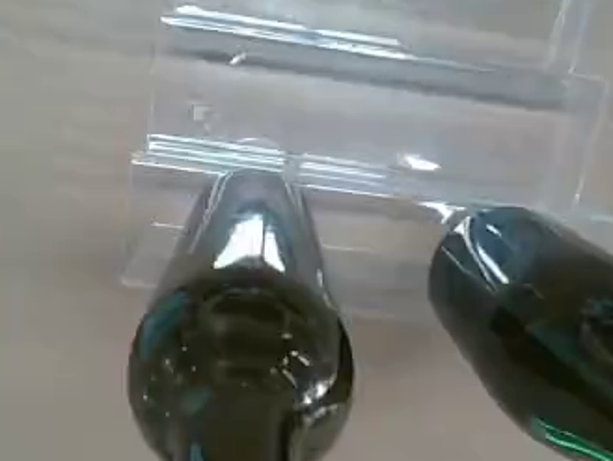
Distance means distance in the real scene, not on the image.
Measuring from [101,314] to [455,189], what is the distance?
0.298 metres

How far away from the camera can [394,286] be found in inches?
23.06

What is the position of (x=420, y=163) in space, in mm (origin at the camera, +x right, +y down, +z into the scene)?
(87, -51, 566)

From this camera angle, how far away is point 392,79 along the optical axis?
21.75 inches

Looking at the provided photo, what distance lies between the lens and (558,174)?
57.6cm

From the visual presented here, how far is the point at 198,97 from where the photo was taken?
54.5 centimetres

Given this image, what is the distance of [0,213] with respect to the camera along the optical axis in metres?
0.552

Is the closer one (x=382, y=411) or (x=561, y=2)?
(x=561, y=2)

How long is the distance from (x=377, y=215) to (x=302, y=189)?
62mm

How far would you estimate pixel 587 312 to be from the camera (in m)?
0.287

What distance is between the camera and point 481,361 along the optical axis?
32.7 centimetres

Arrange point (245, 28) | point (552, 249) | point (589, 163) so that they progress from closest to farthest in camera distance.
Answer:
point (552, 249)
point (245, 28)
point (589, 163)

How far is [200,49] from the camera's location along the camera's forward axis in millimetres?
538

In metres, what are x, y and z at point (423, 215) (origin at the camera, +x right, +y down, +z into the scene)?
(0.092, -0.011, 0.576)

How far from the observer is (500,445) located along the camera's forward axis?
622 millimetres

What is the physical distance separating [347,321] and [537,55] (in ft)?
0.816

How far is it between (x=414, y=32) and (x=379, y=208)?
0.432 feet

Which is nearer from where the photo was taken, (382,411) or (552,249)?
(552,249)

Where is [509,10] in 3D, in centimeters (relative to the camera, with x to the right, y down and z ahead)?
(14.8, -16.0, 54.8)

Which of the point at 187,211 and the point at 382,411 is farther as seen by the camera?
the point at 382,411

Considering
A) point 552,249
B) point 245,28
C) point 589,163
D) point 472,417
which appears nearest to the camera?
point 552,249

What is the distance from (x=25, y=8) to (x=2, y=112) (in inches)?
3.04

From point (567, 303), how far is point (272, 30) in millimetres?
328
